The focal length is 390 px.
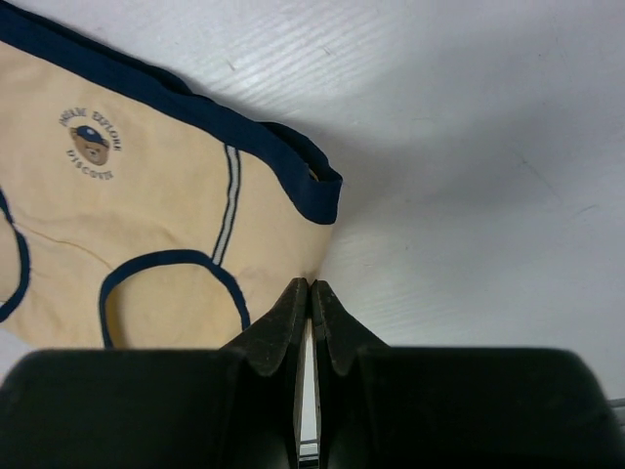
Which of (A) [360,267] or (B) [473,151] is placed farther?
(A) [360,267]

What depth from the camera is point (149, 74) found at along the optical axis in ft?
0.595

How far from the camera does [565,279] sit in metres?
0.187

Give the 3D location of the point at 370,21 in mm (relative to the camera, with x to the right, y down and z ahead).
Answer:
(25, -88, 159)

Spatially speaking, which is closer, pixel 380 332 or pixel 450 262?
pixel 450 262

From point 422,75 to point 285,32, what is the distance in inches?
2.44

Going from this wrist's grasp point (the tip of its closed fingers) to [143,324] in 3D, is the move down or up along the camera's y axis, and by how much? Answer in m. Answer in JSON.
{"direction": "down", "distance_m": 0.040}

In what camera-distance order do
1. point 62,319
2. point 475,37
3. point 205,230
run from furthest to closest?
point 62,319
point 205,230
point 475,37

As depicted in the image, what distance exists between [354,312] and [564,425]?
7.38 inches

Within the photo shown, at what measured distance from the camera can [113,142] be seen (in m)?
0.198

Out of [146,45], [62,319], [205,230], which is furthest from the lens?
[62,319]

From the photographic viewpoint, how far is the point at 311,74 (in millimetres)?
171

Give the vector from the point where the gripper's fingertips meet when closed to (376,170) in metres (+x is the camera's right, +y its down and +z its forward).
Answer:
(0.034, -0.048, 0.033)

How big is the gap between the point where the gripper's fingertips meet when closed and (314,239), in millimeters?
43

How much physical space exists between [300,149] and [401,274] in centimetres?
8.3

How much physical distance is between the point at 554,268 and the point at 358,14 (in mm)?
149

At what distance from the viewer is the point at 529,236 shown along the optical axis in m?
0.182

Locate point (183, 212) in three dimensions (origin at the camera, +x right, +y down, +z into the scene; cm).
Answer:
(-6.8, -1.1, 20.6)

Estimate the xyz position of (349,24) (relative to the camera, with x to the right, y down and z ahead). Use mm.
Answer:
(16, -88, 161)

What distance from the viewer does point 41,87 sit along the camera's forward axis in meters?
0.195

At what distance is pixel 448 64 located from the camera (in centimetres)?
16.0

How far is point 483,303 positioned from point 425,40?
13.1 cm

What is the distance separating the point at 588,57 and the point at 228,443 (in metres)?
0.187

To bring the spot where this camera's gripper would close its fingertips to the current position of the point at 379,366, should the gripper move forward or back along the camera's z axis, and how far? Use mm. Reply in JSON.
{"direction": "back", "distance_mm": 113}

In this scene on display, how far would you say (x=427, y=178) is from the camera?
0.180 meters

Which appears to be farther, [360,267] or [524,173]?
[360,267]

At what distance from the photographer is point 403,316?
21.0 centimetres
